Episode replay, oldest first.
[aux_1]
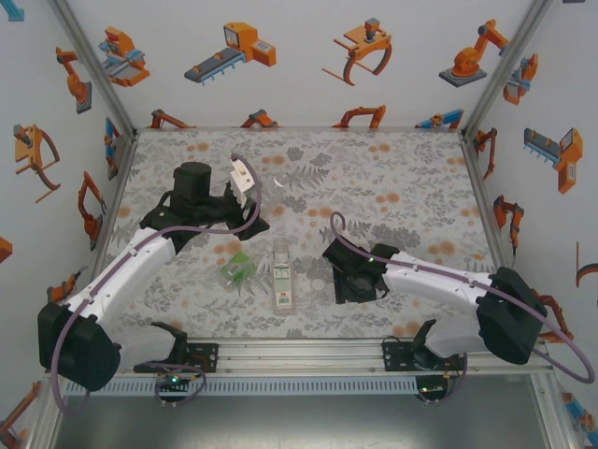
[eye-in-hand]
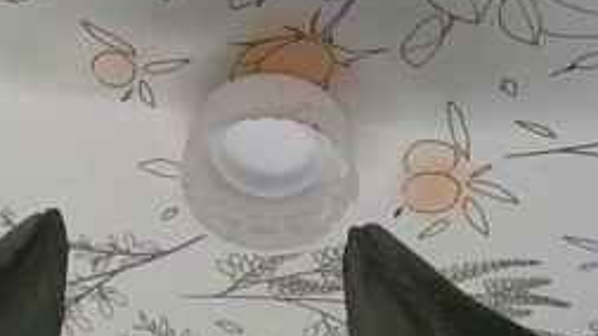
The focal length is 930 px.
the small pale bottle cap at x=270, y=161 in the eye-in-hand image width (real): 0.03 m.
